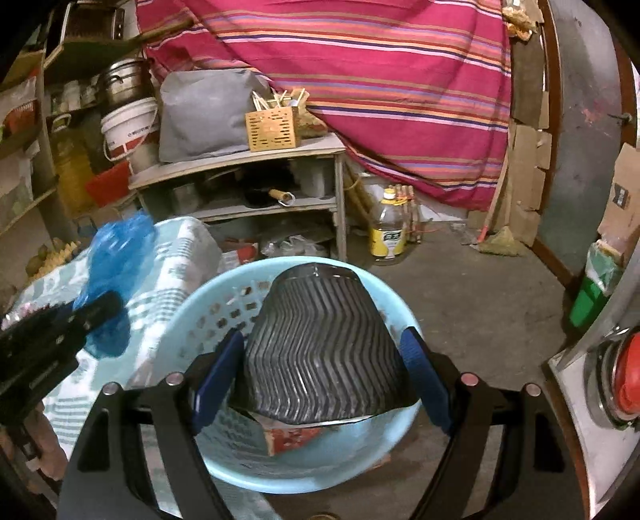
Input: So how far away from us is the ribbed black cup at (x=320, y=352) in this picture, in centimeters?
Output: 10 centimeters
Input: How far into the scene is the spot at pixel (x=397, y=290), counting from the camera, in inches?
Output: 38 inches
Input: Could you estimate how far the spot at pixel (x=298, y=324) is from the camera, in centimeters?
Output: 11 centimeters
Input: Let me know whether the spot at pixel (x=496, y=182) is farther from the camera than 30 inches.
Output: Yes
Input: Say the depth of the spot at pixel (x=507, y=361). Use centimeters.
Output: 64 centimeters
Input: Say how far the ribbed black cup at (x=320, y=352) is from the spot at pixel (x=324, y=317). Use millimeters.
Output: 17 millimeters
